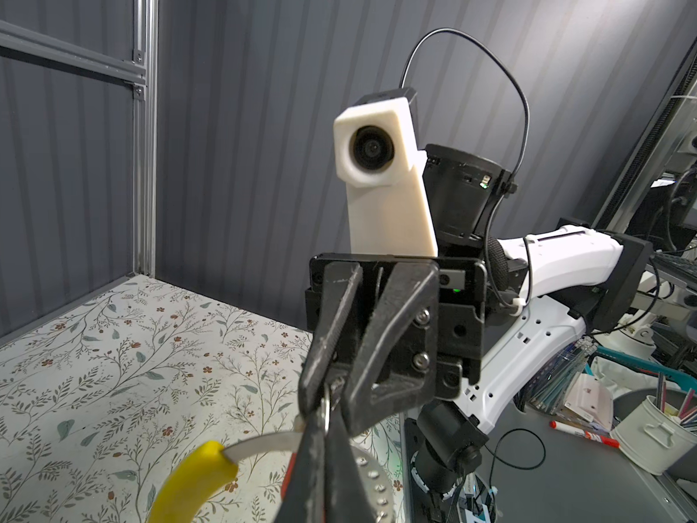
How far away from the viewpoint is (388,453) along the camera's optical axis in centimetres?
51.4

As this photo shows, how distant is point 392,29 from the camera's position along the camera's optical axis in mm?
562

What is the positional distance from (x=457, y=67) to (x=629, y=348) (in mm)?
1067

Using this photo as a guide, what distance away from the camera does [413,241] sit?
168 mm

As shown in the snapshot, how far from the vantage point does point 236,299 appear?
0.80 metres

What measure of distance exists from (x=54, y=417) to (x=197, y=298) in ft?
1.18

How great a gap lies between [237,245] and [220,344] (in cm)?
24.5

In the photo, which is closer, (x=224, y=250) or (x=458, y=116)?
(x=458, y=116)

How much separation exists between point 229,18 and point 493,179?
2.130ft

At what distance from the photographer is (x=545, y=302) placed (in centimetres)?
42.4

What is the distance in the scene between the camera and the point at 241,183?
0.69 m

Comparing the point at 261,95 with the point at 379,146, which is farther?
the point at 261,95

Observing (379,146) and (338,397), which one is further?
(379,146)

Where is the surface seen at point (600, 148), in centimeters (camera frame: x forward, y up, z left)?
(59.7, 19.8, -46.9)

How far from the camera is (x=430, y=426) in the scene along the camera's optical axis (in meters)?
0.44

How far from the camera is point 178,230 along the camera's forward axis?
751 mm

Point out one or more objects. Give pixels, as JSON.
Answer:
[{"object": "keyring", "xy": [194, 480]}]

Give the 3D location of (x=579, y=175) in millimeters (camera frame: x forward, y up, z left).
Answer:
(615, 156, -444)
